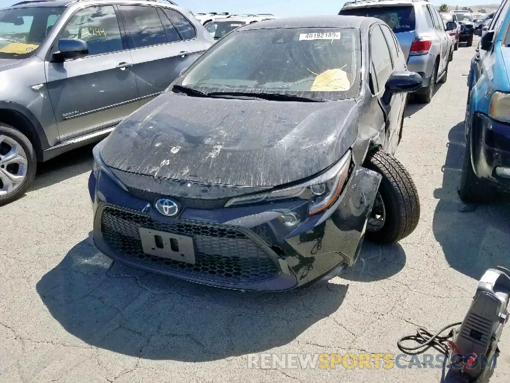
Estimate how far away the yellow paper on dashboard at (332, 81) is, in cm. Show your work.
Opposite edges: (310, 86), (350, 86)
Real size ≈ 27.5 cm
Apparent size = 350 - 310 = 40 px
Focal length ≈ 430 px
Depth = focal length * real size / apparent size = 430 * 27.5 / 40 = 295.6 cm
